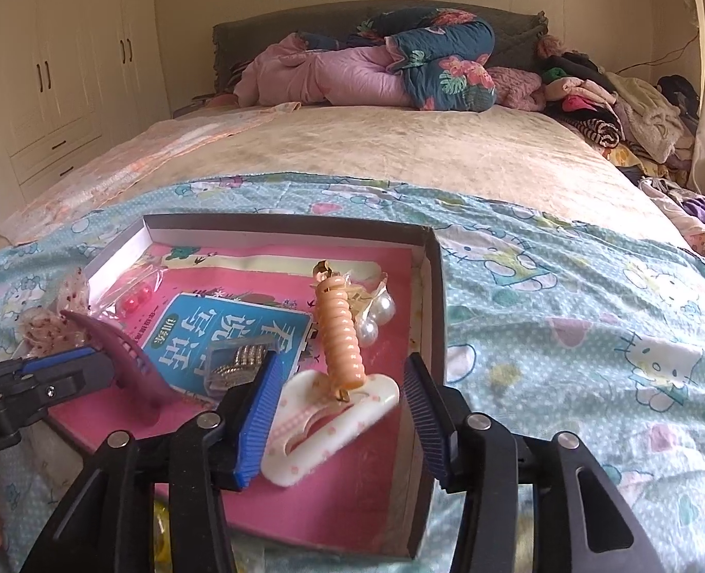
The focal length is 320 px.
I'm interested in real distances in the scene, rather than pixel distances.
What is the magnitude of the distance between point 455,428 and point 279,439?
0.086m

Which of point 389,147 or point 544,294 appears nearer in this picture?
point 544,294

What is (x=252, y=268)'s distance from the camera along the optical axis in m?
0.264

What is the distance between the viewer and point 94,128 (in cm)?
150.0

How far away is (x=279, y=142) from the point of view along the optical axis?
0.600m

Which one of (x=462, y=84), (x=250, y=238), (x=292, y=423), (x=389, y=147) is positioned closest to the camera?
(x=292, y=423)

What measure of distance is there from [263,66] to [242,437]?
1538 mm

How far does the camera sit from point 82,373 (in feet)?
0.362

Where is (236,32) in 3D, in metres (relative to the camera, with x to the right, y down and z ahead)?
(-0.773, -1.721, 1.506)

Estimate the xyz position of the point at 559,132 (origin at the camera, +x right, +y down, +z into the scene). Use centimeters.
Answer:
(68.4, -49.8, 78.0)

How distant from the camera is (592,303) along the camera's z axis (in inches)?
8.44

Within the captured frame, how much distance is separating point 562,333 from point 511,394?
0.064 m

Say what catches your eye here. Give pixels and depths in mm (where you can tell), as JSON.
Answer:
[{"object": "orange spiral hair clip", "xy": [341, 338], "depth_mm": 151}, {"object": "shallow box", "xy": [426, 305]}, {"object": "small clear case", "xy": [238, 361]}, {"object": "Hello Kitty sheet", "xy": [577, 330], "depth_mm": 179}, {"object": "maroon hair clip", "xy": [125, 361], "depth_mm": 145}]

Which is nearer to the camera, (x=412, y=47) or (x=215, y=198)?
(x=215, y=198)

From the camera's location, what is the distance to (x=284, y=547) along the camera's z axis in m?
0.083

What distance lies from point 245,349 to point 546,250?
285 millimetres

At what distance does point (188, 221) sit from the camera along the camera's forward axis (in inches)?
11.18

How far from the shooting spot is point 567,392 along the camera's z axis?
0.151 m
